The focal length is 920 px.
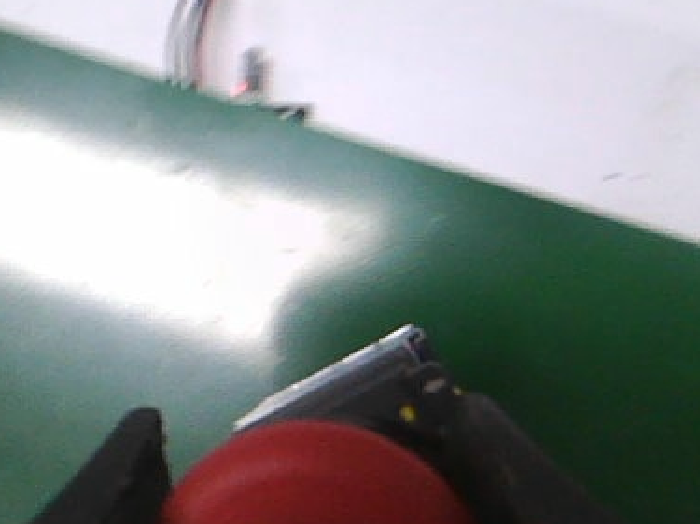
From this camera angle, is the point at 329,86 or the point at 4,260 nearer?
the point at 4,260

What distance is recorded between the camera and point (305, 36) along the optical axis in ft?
0.982

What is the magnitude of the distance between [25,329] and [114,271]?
26mm

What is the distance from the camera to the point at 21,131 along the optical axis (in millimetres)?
227

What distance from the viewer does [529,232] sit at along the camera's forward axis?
0.738ft

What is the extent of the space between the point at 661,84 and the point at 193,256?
16.6 centimetres

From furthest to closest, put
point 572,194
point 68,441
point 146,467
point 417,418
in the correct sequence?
point 572,194 → point 68,441 → point 417,418 → point 146,467

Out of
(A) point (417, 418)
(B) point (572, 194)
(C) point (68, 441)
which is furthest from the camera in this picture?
(B) point (572, 194)

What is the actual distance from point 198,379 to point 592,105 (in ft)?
0.519

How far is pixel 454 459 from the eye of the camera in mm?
108

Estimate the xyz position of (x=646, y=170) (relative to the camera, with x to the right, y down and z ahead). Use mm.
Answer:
(94, -29, 298)

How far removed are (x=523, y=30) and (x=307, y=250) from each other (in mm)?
124

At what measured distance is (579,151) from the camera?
298 mm

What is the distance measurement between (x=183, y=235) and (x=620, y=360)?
109 millimetres

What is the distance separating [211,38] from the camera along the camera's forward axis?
298mm

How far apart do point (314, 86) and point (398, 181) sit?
8.5cm

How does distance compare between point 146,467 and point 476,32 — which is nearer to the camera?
point 146,467

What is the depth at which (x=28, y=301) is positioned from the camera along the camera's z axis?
225 millimetres

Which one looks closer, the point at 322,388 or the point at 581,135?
the point at 322,388

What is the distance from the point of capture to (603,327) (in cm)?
22.4

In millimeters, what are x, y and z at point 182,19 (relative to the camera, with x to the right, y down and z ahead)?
(-55, -80, 298)

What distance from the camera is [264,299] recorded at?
8.85 inches

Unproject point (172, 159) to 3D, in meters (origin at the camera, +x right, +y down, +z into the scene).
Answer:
(-0.044, -0.026, 0.226)
